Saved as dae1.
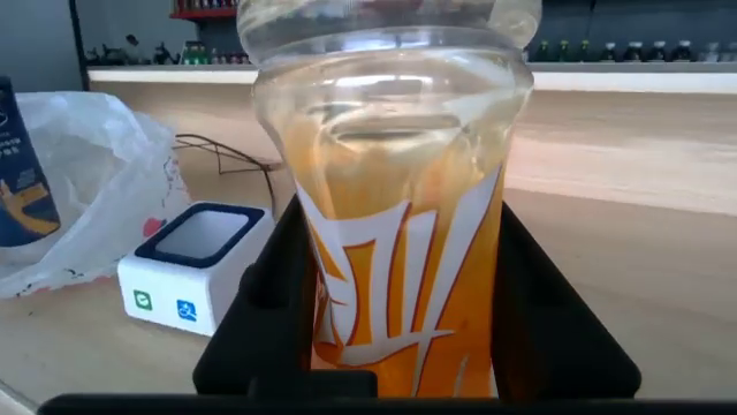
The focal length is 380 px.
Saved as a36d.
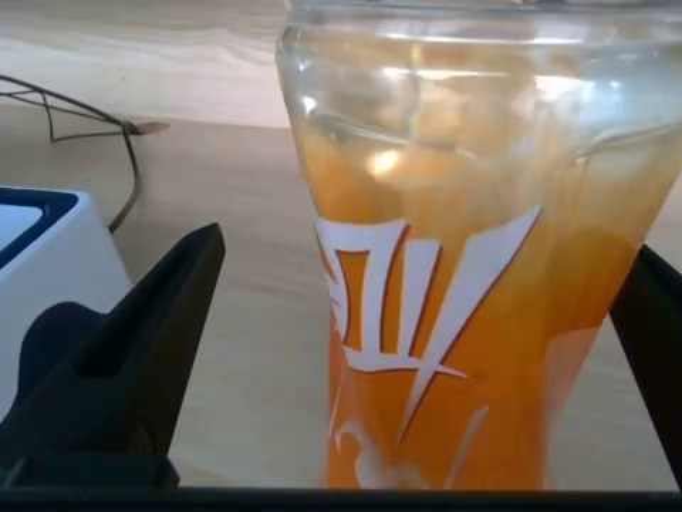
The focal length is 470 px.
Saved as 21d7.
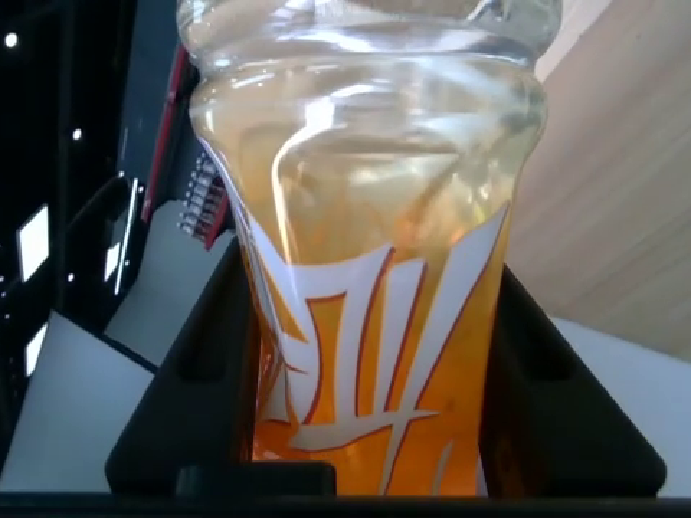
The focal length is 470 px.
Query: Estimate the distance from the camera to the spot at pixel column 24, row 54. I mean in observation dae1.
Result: 69.0 cm
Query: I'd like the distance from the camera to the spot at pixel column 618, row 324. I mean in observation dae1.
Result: 35.7 cm
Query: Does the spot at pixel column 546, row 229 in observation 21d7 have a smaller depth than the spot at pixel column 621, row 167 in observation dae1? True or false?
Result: true
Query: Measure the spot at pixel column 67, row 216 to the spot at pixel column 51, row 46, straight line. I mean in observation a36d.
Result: 48.6 cm
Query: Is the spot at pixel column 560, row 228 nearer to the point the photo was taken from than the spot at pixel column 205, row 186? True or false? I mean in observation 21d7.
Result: true
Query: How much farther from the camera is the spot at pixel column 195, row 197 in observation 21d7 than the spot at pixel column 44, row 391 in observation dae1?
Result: 199.3 cm
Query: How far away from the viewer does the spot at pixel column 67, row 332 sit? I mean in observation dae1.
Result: 35.4 cm
